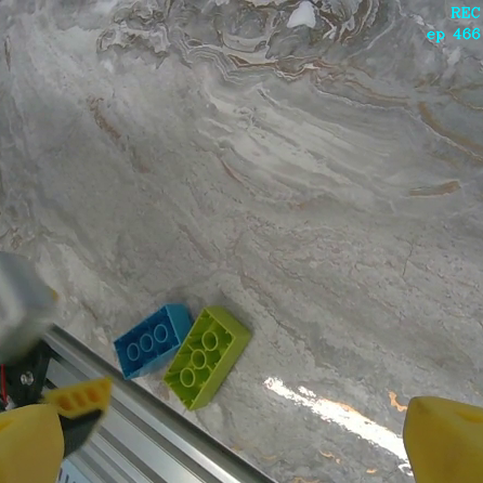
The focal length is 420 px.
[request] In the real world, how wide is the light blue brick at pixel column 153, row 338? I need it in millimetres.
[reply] around 36 millimetres
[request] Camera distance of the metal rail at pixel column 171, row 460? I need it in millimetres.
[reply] around 318 millimetres
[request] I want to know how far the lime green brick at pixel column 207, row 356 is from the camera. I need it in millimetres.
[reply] around 276 millimetres
